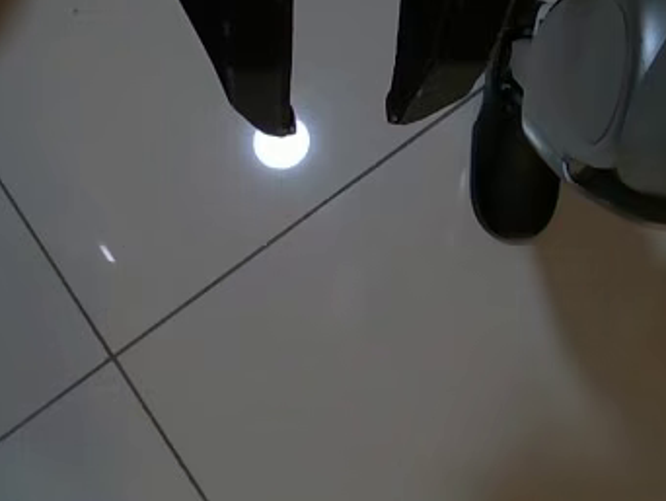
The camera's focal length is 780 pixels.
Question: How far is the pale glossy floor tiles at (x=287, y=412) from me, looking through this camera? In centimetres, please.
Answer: 62.7 cm.

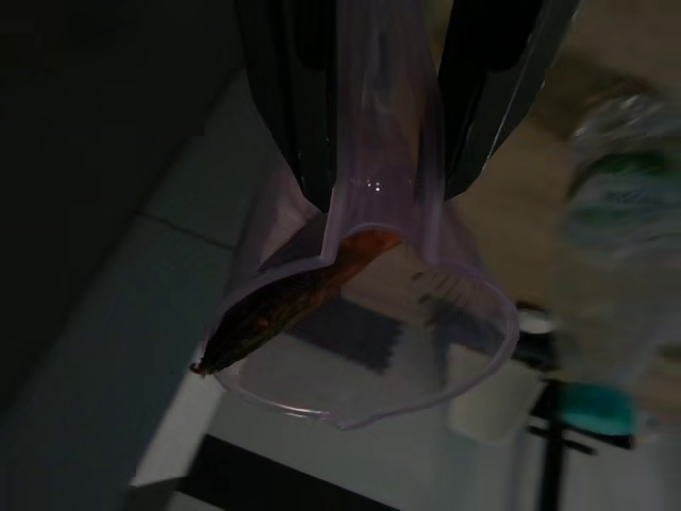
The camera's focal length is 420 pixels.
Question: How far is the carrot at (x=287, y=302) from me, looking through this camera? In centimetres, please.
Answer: 10.4 cm.

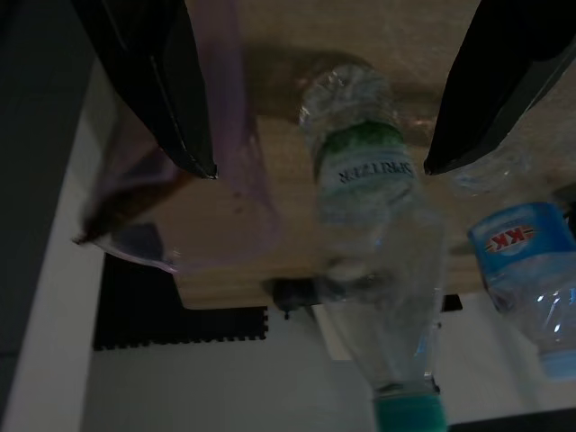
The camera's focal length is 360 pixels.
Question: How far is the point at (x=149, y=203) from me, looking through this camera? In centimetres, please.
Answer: 19.3 cm.

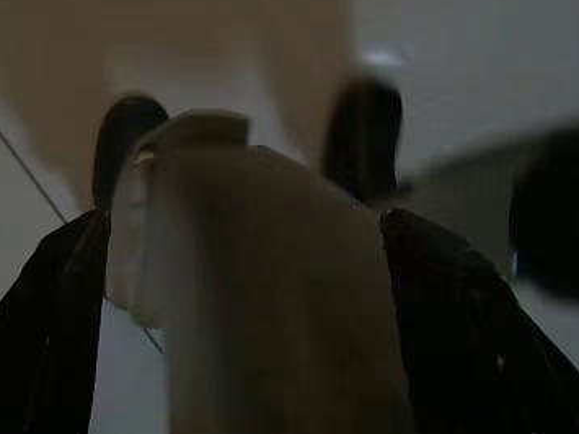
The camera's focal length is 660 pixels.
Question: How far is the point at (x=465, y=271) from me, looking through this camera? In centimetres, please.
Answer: 9.5 cm.

